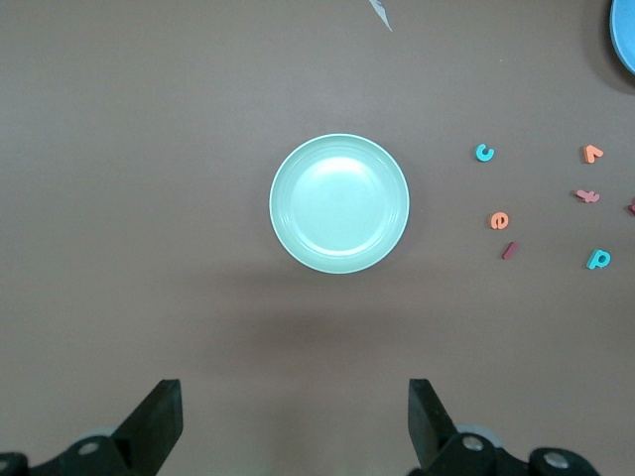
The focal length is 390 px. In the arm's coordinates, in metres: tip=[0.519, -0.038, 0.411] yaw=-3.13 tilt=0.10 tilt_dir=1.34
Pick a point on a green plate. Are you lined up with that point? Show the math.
Green plate: pixel (338, 202)
Spot straight below the gripper: (320, 232)
Offset right in the picture ≈ 0.028 m
Offset up in the picture ≈ 0.044 m
Picture right, in the arm's axes = (cos(yaw), sin(yaw)) = (cos(-3.13), sin(-3.13)) = (-1.000, -0.012)
Picture up, in the arm's axes = (-sin(yaw), cos(yaw)) = (0.012, -1.000)
Move = offset right * picture right + offset up * picture up = 0.028 * (-1.000, -0.012) + 0.044 * (0.012, -1.000) = (-0.027, -0.044) m
Goal = tip + move = (0.519, -0.038) + (-0.027, -0.044) = (0.492, -0.082) m
Length of the move = sqrt((-0.027)^2 + (-0.044)^2) = 0.052 m
Lined up (within 0.02 m)? 0.052 >= 0.02, so no
